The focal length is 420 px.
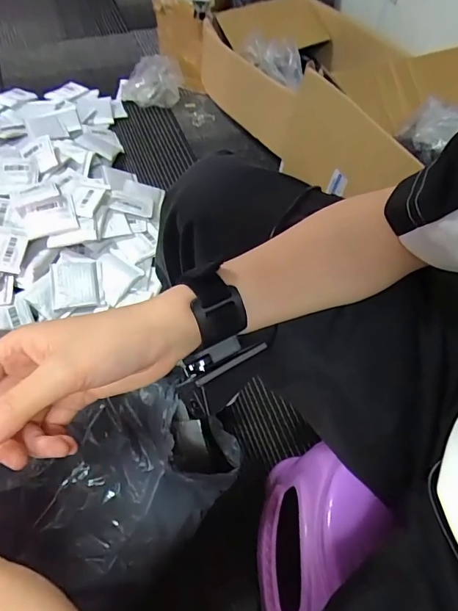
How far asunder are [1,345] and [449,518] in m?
0.303

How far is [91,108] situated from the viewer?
4.450 feet

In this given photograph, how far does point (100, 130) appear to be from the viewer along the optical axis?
4.232 feet

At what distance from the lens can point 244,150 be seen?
1.309m

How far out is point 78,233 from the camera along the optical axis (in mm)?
956

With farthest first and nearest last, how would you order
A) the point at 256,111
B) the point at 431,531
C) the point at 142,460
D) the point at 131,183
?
the point at 256,111, the point at 131,183, the point at 142,460, the point at 431,531

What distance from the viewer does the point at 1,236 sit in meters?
0.932

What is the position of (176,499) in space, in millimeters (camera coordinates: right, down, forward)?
(-69, 254, 544)

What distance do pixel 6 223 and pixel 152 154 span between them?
497 mm

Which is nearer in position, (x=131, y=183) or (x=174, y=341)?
(x=174, y=341)

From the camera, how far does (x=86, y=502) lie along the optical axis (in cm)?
54.8

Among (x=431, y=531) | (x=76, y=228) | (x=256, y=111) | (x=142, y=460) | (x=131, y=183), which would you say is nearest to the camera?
(x=431, y=531)

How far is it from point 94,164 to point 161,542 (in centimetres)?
98.4

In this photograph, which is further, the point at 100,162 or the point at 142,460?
the point at 100,162

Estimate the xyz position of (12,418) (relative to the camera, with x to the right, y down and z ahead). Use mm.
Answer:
(-108, 56, 207)

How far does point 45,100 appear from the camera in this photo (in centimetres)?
138.4

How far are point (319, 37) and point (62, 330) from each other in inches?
66.27

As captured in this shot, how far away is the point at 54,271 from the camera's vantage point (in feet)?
3.068

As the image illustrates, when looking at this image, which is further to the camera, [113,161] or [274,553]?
[113,161]

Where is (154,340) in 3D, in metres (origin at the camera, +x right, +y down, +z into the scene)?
(-0.044, 0.020, 0.243)

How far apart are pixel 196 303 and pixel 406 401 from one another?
8.28 inches

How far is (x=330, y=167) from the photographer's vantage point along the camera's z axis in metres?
1.544

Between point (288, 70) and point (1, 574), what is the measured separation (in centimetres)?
125.7
